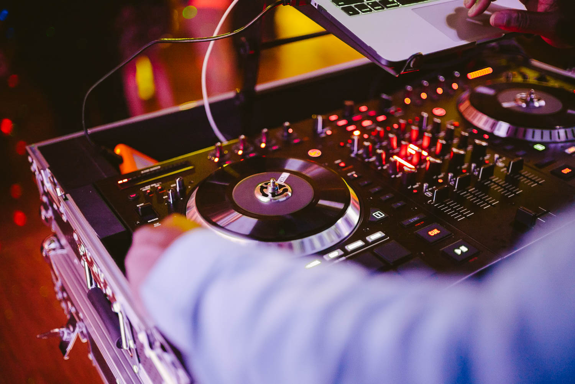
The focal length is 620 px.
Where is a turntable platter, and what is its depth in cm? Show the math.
Location: (278, 203)
Edges: (191, 196), (358, 210)
Span in pixels = √((358 − 191)² + (210 − 196)²) = 168 px
Real span ≈ 17.6 cm
Depth = focal length × real span / span in pixels = 620 × 17.6 / 168 = 65.0 cm
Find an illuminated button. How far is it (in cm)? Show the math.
Location: (460, 250)
Edges: (441, 250), (478, 250)
Span in pixels = 478 − 441 = 37 px
Real span ≈ 3.8 cm
Depth = focal length × real span / span in pixels = 620 × 3.8 / 37 = 63.7 cm
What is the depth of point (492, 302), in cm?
47.5
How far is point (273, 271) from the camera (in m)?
0.462
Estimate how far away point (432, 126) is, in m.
0.824
